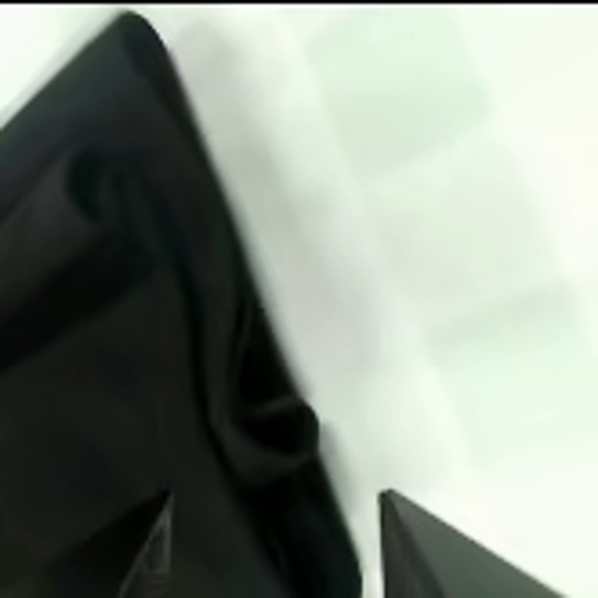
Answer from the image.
[request] Of pixel (367, 132) and pixel (23, 498), which has the smaller depth? Use a full sentence.
[reply] Between pixel (367, 132) and pixel (23, 498), the lens is nearest to pixel (367, 132).
[request] Is pixel (342, 378) at less than 16 centimetres from the camera?
[reply] No
[request] how far away is pixel (251, 360) from the camera in this shot
Use a full sentence.
[reply] In this image, the depth of pixel (251, 360) is roughly 25.1 centimetres.
[request] depth from camera for pixel (414, 335)
Use a full sentence.
[reply] The scene depth at pixel (414, 335) is 22.5 centimetres.
[request] how far away is pixel (367, 132) from pixel (251, 360)
Use a full sentence.
[reply] The vector from pixel (251, 360) to pixel (367, 132) has a length of 7.6 centimetres.
[request] What's the depth to pixel (498, 465)? Use a full sentence.
[reply] The distance from the camera to pixel (498, 465) is 21.6 centimetres.
[request] Straight-line distance, pixel (433, 472) to pixel (498, 465)? Use a full sentence.
[reply] The estimated distance from pixel (498, 465) to pixel (433, 472) is 1.9 centimetres.
[request] does pixel (433, 472) sit further than 10 centimetres away from the lens
[reply] Yes
